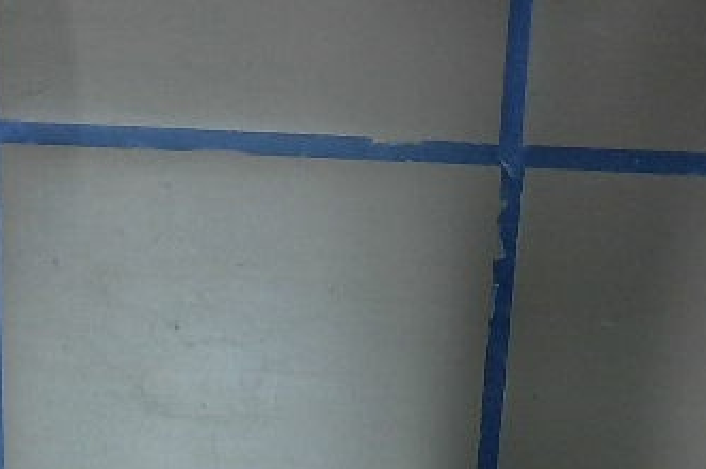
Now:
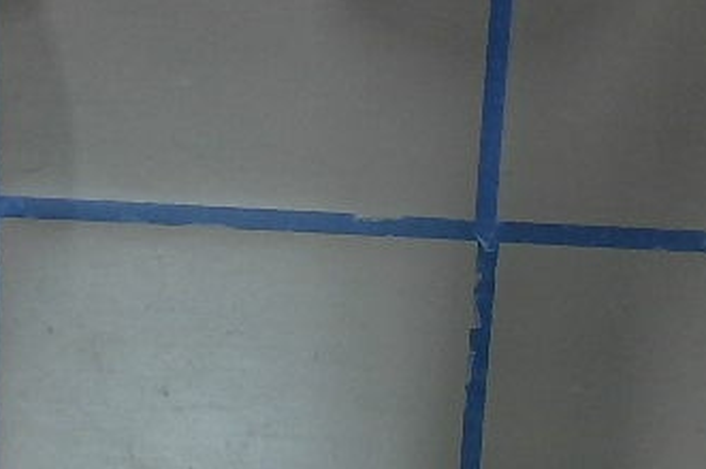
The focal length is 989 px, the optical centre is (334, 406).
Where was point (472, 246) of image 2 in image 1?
[496, 171]
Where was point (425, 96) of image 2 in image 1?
[448, 10]
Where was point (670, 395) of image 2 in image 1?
[703, 328]
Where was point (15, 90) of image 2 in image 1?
[14, 7]
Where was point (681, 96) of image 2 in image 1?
out of view
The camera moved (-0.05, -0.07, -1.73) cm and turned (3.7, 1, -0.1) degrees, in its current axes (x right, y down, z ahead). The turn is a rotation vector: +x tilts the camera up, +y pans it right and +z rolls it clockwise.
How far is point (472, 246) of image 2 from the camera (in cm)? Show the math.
In image 1: (496, 171)
Lens distortion: small
Corrected for the turn = (496, 171) rotated by (-3.7, -1, 0.1) degrees = (477, 238)
Disparity in y = 238 − 246 = -8 px, too small to triangulate
Depth by eye ≈ 47.4 cm
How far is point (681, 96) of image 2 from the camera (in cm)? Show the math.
In image 1: out of view, so can't triangulate
Depth by eye ≈ 46.1 cm
